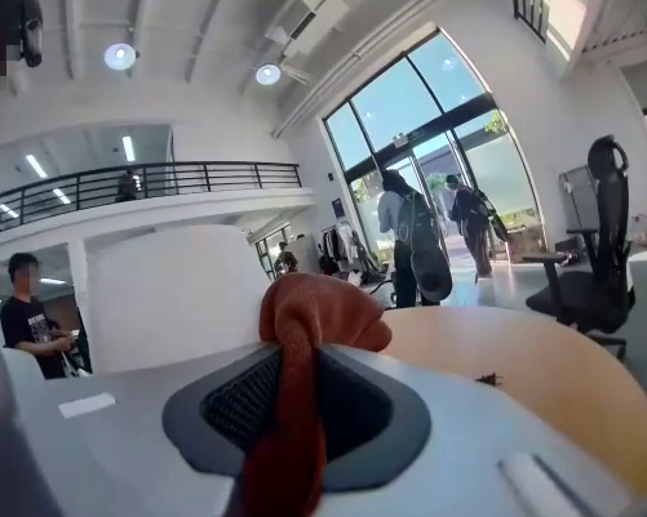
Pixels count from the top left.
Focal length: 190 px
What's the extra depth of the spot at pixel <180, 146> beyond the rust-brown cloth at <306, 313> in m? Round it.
3.0 m.
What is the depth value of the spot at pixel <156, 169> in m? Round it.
2.9 m.
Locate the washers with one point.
Can't see any washers.
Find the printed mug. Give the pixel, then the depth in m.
Not in this picture.
